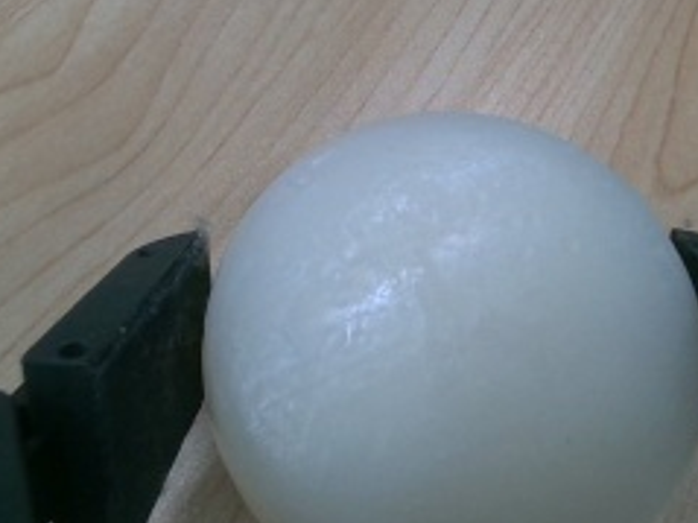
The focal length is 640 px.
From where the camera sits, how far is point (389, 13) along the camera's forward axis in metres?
0.134

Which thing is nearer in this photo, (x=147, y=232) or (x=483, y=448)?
(x=483, y=448)

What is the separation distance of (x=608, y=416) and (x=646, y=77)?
8.6cm

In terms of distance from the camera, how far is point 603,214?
7.6 cm

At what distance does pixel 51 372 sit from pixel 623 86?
115mm

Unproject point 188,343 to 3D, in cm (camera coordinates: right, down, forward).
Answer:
(-2.1, 1.1, 8.6)

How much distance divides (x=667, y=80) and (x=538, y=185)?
0.071 meters

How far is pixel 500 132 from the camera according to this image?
0.268 feet

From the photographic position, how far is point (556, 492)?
0.068 metres

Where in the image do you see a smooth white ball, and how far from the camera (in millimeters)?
(454, 343), 69 millimeters

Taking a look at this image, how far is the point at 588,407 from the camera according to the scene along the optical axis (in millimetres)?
68

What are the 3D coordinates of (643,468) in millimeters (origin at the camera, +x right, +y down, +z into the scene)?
(33, 23, 71)

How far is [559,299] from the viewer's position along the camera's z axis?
0.231 ft

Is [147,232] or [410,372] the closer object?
[410,372]

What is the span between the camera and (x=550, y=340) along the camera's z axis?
6.9 centimetres

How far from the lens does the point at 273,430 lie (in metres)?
0.071

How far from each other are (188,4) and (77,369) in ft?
0.326
